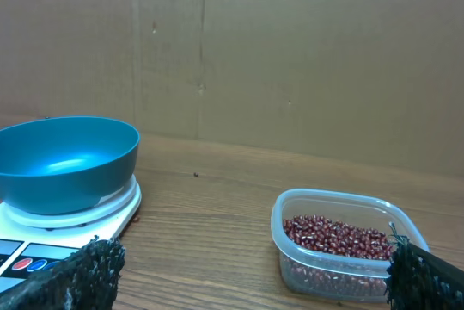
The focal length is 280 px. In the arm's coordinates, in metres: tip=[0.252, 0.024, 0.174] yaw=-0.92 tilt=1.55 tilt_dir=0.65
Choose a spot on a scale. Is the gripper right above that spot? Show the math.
Scale: at (33, 240)
Going straight down, the gripper lands: below the image
Offset right in the image ~ -0.224 m
Offset up in the image ~ 0.152 m
Image right, in the arm's axes = (cos(yaw), sin(yaw)) = (cos(-0.92), sin(-0.92)) = (0.606, -0.796)
Image up, in the arm's axes = (-sin(yaw), cos(yaw)) = (0.796, 0.606)
Move = offset right * image right + offset up * image up = -0.224 * (0.606, -0.796) + 0.152 * (0.796, 0.606) = (-0.015, 0.270) m
New position = tip + move = (0.252, 0.024) + (-0.015, 0.270) = (0.237, 0.294) m
Length of the move = sqrt((-0.015)**2 + 0.270**2) = 0.270 m
Lined up (within 0.02 m)? 0.270 >= 0.02, so no
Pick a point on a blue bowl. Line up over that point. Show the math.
Blue bowl: at (61, 159)
Going straight down, the gripper lands: below the image
Offset right in the image ~ -0.269 m
Offset up in the image ~ 0.276 m
Image right, in the arm's axes = (cos(yaw), sin(yaw)) = (cos(-0.92), sin(-0.92)) = (0.606, -0.796)
Image up, in the arm's axes = (-sin(yaw), cos(yaw)) = (0.796, 0.606)
Move = offset right * image right + offset up * image up = -0.269 * (0.606, -0.796) + 0.276 * (0.796, 0.606) = (0.057, 0.381) m
New position = tip + move = (0.252, 0.024) + (0.057, 0.381) = (0.309, 0.405) m
Length of the move = sqrt(0.057**2 + 0.381**2) = 0.385 m
Lined up to begin with (within 0.02 m)? 0.385 >= 0.02, so no
